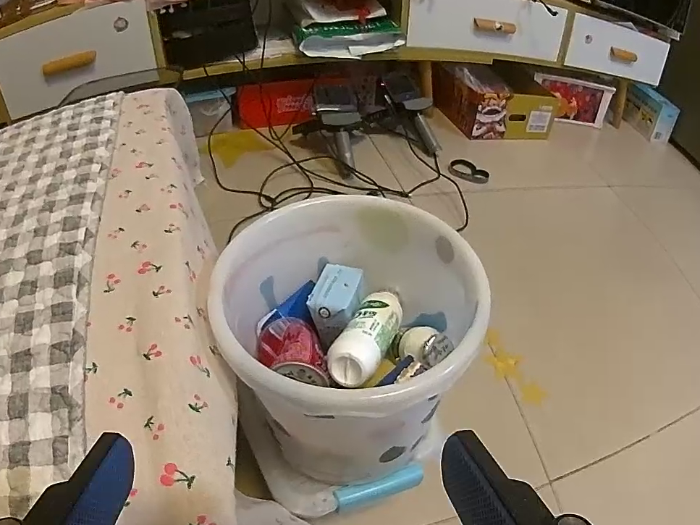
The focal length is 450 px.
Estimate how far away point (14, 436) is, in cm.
21.3
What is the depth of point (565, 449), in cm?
50.4
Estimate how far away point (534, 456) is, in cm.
50.5
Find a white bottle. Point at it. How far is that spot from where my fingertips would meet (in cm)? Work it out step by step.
Where the fingertips would meet: pixel (292, 441), depth ≈ 12.9 cm
White bottle: pixel (356, 353), depth ≈ 30.5 cm
Ahead = object depth - fingertip depth = 30.5 - 12.9 = 17.6 cm
Right of the fingertips ≈ 4.6 cm
Down from the fingertips ≈ -1.3 cm
Distance = sqrt(ahead^2 + right^2 + down^2) = sqrt(17.6^2 + 4.6^2 + (-1.3)^2) = 18.2 cm
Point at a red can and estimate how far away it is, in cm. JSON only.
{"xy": [287, 343], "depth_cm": 33.2}
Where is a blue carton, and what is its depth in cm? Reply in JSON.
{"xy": [336, 297], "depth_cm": 35.9}
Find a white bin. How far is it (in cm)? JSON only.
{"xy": [336, 434], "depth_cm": 28.3}
